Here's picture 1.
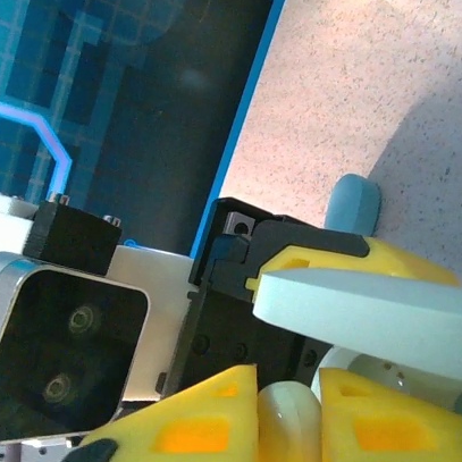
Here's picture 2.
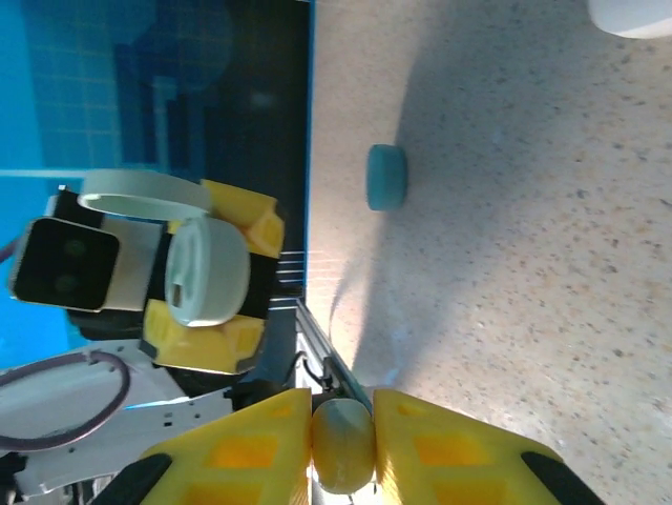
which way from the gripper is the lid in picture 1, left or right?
Right
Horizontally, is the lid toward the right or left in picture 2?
Left
